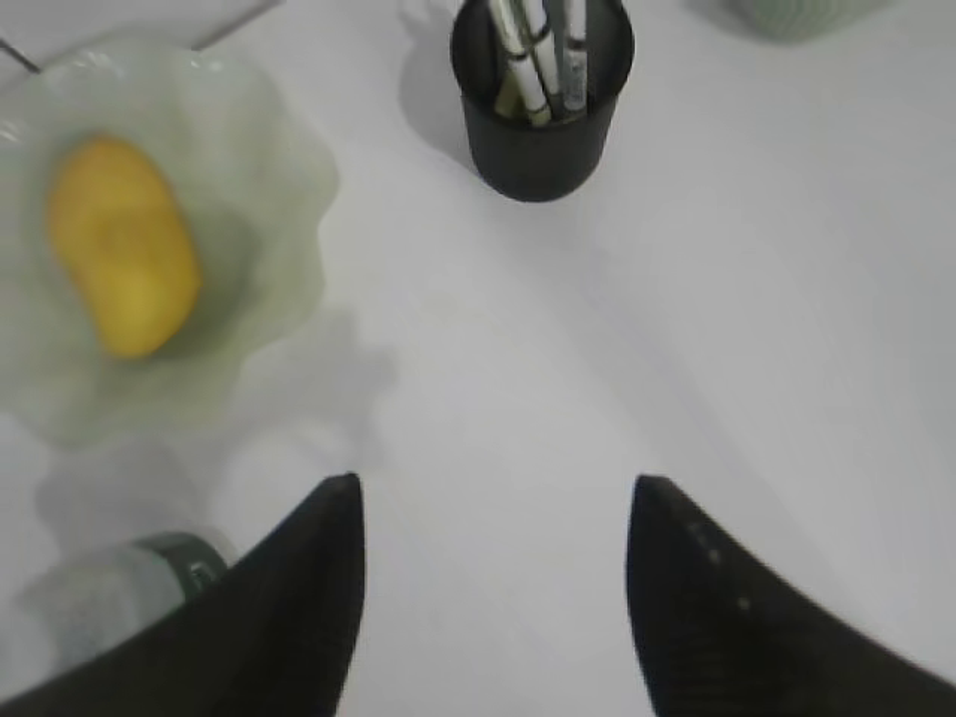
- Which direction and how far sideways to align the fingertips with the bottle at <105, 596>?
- Left: 147 mm.
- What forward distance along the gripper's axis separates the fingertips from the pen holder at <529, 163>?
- 269 mm.
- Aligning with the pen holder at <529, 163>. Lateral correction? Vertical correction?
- Right: 21 mm, up: 23 mm.
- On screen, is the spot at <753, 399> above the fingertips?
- Yes.
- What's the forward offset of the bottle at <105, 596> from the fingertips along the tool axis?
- 129 mm.
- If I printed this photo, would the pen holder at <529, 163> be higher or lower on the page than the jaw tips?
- Higher.
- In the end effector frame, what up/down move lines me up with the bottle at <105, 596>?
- Down: 122 mm.
